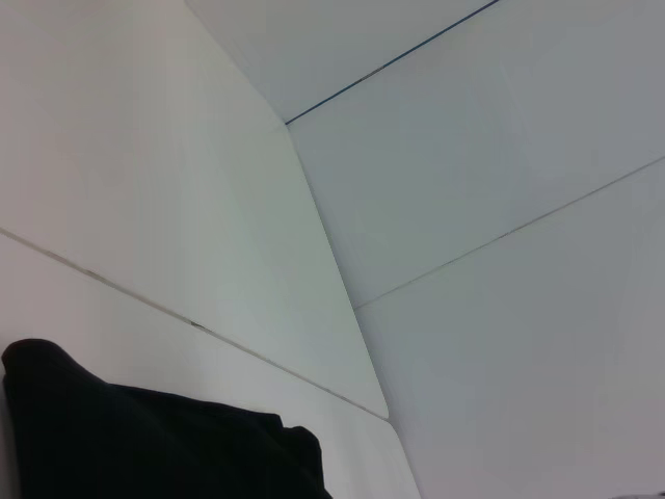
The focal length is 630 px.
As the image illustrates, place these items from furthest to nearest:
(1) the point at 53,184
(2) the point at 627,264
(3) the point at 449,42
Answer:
(3) the point at 449,42, (2) the point at 627,264, (1) the point at 53,184

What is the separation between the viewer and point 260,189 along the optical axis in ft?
2.665

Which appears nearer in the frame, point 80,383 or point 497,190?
point 80,383

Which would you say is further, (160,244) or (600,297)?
(600,297)

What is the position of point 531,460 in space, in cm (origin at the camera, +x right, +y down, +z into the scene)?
(25.8, 25.9, 80.1)

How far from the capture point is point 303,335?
2.327ft

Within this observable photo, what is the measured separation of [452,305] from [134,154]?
1.767 feet

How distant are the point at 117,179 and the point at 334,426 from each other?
0.341 metres

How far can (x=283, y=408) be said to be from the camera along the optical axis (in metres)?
0.563

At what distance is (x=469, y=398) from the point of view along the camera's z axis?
0.861m

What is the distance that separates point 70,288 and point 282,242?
0.432m

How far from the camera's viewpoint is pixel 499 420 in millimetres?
834

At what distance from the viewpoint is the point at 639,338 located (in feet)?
2.600

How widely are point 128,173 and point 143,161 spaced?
0.039 meters

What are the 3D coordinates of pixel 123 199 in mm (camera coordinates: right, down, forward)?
(-152, -41, 477)

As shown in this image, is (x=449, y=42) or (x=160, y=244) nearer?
(x=160, y=244)

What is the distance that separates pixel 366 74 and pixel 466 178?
26.9cm

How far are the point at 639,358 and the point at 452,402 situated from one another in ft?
0.787

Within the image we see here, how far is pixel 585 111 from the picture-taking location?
3.002 feet

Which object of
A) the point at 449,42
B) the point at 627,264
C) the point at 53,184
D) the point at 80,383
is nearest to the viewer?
the point at 80,383

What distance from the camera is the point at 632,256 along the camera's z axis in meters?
0.828

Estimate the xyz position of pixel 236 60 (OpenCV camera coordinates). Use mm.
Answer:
(-139, -301, 995)

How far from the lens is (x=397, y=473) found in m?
0.791
